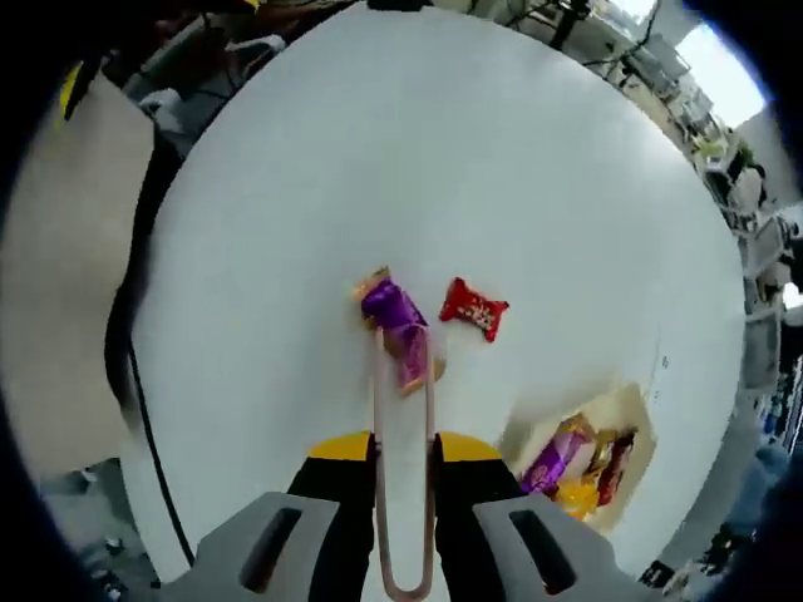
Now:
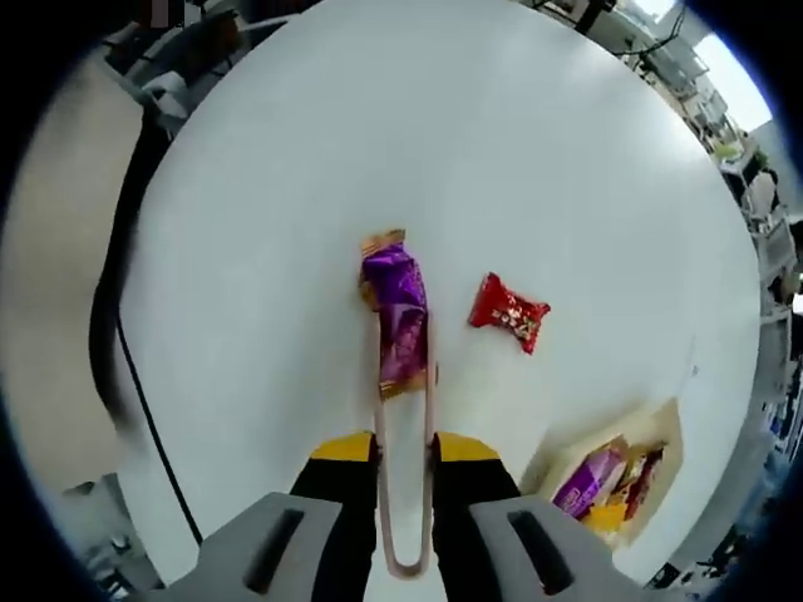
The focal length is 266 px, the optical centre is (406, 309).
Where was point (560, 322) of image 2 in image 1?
[519, 317]
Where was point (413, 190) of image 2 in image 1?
[394, 209]
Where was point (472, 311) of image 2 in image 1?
[442, 309]
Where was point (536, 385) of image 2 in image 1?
[499, 370]
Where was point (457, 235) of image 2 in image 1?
[429, 246]
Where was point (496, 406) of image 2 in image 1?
[464, 388]
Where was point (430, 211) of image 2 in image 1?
[408, 227]
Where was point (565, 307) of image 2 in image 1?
[525, 303]
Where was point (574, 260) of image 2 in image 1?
[532, 264]
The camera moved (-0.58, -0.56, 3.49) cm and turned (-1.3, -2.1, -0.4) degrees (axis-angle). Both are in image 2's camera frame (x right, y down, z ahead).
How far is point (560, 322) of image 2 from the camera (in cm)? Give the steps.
Same point in image 1: (519, 317)
Lens distortion: too large to triangulate
Estimated depth ≈ 14.5 cm
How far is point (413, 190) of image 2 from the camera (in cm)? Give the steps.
Same point in image 1: (394, 209)
Lens distortion: too large to triangulate
Estimated depth ≈ 14.4 cm
